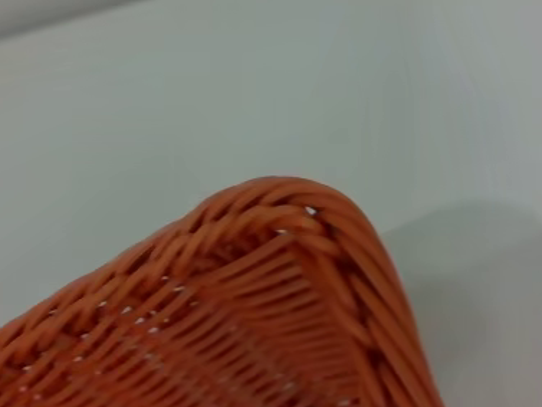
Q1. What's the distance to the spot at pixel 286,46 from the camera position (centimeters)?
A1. About 40.0 cm.

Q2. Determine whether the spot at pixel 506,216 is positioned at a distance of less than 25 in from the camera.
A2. Yes.

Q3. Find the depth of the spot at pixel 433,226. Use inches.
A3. About 13.1 in.

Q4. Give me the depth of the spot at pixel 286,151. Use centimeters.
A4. About 36.9 cm.

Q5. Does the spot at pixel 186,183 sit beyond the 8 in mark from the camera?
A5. Yes.

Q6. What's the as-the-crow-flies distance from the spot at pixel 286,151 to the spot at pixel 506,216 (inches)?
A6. About 3.8 in.

